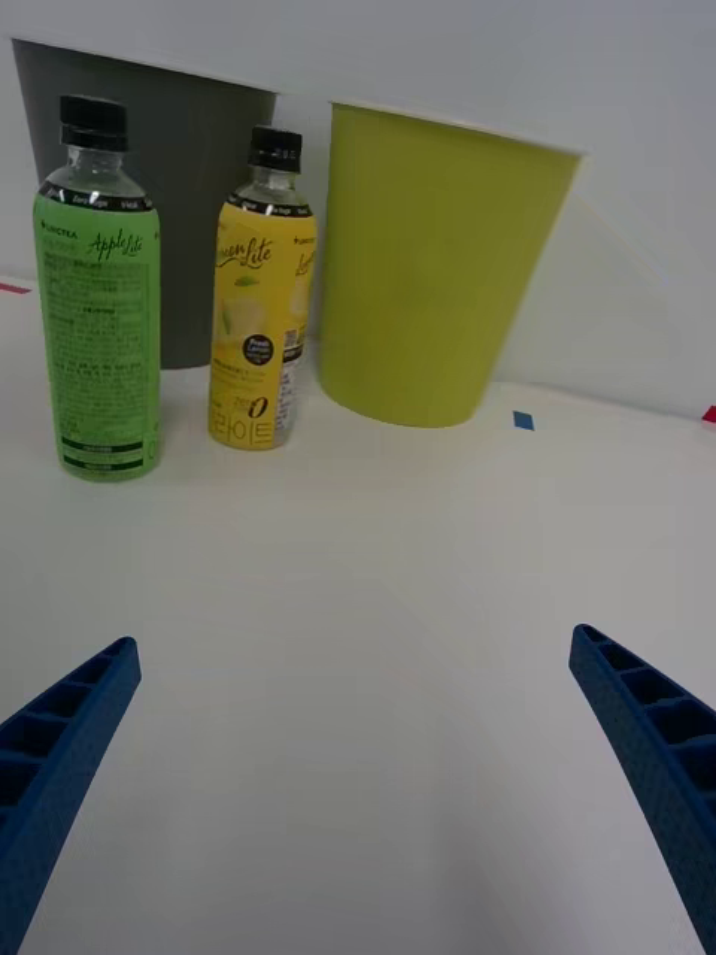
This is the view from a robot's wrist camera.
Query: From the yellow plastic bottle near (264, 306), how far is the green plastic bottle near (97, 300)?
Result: 4.1 inches
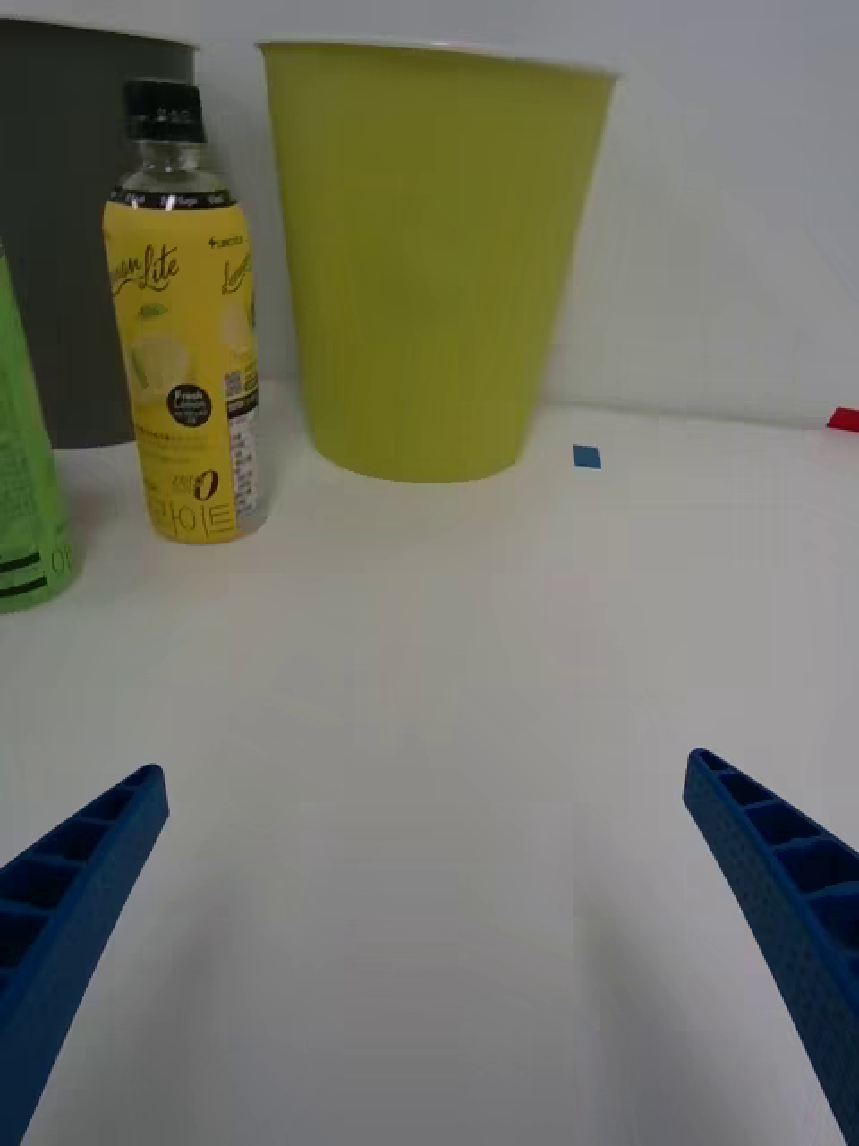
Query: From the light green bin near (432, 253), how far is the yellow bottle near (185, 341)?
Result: 5.6 inches
